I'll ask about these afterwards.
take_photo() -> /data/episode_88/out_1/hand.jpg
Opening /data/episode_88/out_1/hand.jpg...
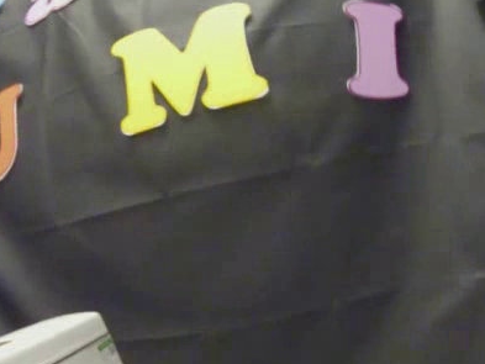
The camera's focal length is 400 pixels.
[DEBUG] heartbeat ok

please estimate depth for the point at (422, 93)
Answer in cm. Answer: 89.8 cm.
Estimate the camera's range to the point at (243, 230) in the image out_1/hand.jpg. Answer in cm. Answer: 99.3 cm.
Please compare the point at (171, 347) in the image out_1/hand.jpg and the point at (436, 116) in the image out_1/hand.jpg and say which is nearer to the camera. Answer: The point at (436, 116) in the image out_1/hand.jpg.
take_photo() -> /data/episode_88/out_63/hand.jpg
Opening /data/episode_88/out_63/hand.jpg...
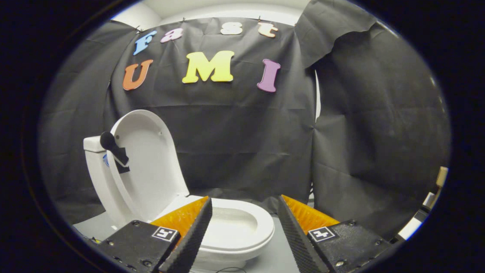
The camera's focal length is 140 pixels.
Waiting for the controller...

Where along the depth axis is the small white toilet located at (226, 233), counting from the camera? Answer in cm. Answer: 41.4 cm.
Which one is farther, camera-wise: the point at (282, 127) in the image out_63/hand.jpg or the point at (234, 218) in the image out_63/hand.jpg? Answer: The point at (282, 127) in the image out_63/hand.jpg.
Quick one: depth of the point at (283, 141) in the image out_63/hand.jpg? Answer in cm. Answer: 104.9 cm.
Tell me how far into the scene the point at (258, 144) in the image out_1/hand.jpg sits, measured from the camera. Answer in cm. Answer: 97.3 cm.
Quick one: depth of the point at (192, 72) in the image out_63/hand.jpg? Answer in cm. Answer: 91.4 cm.
